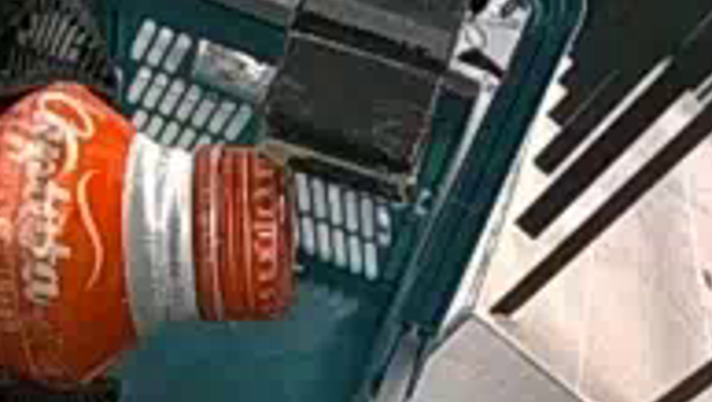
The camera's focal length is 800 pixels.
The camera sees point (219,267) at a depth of 14.6 centimeters.
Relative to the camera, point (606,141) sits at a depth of 136.8 centimeters.
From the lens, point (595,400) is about 117.9 centimeters away.
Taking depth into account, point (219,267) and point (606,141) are 130.9 centimeters apart.
